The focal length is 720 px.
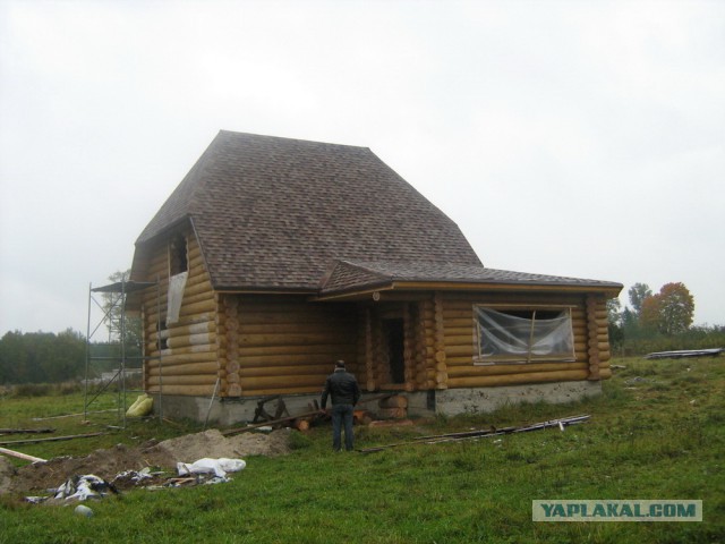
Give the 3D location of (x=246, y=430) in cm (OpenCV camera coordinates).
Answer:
(-245, 333, 1514)

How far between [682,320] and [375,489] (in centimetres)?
7855

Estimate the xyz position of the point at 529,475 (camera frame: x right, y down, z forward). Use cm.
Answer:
(211, 257, 908)

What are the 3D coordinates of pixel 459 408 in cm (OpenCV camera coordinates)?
(215, 303, 1593)

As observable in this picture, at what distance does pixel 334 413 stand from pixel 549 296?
23.8 feet

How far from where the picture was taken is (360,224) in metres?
20.3

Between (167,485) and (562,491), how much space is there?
5562 millimetres

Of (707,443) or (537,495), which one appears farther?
(707,443)

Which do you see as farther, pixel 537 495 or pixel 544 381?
pixel 544 381

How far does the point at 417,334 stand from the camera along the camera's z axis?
637 inches

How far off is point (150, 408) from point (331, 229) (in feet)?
25.7

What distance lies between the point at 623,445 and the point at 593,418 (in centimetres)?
427

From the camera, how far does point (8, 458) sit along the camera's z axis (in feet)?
46.3

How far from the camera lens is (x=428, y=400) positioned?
622 inches

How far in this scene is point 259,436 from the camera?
13.4m

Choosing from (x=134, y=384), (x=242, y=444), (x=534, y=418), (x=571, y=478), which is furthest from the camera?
(x=134, y=384)

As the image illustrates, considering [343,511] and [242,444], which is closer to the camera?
[343,511]

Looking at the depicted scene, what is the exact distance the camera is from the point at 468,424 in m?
15.1

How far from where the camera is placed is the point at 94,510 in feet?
28.3

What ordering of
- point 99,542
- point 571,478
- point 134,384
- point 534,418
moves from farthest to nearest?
point 134,384, point 534,418, point 571,478, point 99,542

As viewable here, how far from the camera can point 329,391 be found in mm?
13484

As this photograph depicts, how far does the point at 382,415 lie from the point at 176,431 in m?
5.14

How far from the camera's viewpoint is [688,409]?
14539mm
